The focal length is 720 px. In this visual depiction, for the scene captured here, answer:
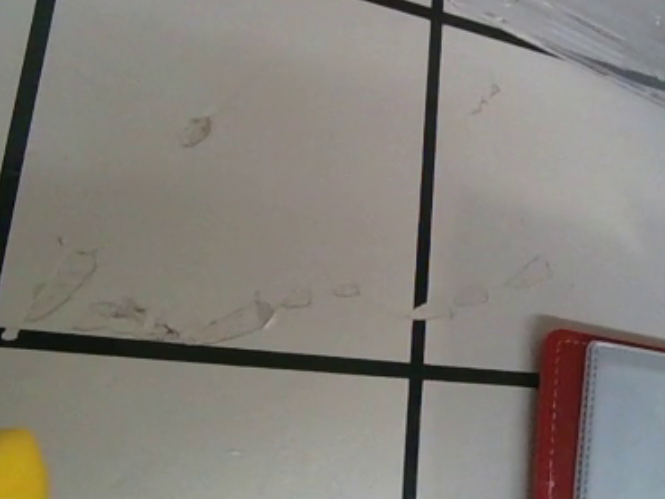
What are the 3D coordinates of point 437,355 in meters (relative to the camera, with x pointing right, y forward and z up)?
(0.027, 0.185, -0.027)

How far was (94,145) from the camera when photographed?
16.3 cm

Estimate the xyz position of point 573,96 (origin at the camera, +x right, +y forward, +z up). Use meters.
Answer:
(0.075, 0.213, 0.047)

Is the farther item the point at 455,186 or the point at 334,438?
the point at 455,186

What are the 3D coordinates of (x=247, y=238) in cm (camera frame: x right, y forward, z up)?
(-2.0, 17.2, 0.3)

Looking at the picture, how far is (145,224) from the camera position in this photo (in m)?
0.164

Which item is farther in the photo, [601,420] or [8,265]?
[601,420]

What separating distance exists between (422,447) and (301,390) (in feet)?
0.115

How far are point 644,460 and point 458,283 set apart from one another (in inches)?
2.77

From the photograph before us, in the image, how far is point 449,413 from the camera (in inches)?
7.25

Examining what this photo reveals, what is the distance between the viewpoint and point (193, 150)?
170 millimetres

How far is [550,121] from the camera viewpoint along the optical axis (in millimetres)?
209

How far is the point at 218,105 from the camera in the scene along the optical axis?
17.3cm

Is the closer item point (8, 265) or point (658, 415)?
point (8, 265)

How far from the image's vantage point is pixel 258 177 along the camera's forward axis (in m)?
0.175

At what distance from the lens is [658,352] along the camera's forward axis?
0.203 metres

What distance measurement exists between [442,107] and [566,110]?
44 millimetres

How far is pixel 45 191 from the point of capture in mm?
158

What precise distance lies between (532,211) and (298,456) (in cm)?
9.4

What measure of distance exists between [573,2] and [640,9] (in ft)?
0.094

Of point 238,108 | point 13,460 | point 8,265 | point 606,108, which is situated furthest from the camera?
point 606,108

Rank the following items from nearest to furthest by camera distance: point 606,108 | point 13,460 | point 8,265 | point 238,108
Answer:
1. point 13,460
2. point 8,265
3. point 238,108
4. point 606,108

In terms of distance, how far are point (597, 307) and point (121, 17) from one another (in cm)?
15.1
